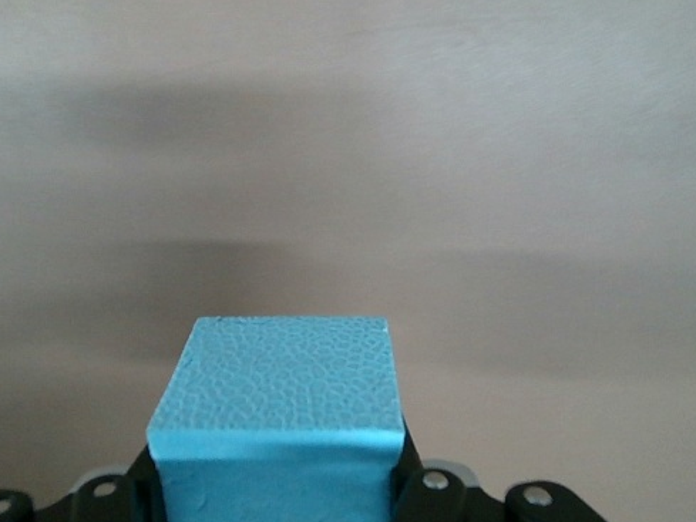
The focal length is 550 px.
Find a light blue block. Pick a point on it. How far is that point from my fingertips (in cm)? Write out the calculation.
Where the fingertips would meet: pixel (286, 427), depth ≈ 16.4 cm
Light blue block: pixel (276, 430), depth ≈ 12.1 cm
Forward = object depth - fingertip depth = 12.1 - 16.4 = -4.3 cm
Right of the fingertips ≈ 0.1 cm
Down from the fingertips ≈ -1.5 cm
Straight-line distance = √(forward² + right² + down²) = √((-4.3)² + 0.1² + (-1.5)²) = 4.6 cm
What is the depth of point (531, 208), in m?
0.283
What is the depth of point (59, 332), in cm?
31.1
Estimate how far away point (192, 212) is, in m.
0.291
